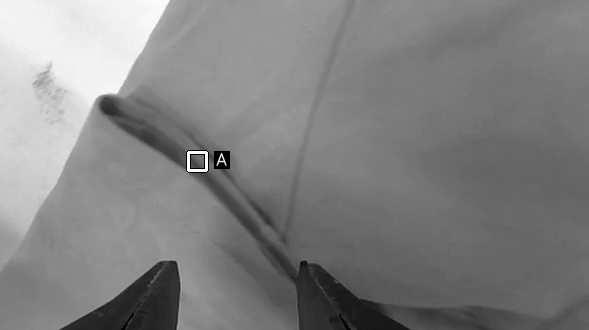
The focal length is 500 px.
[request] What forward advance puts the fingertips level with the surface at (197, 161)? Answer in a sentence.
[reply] Counting only the direction the gripper points, the surface at (197, 161) is ahead of the jaw tips by 5.6 cm.
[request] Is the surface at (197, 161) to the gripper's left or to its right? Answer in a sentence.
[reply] In this image, the surface at (197, 161) sits on the gripper's left.
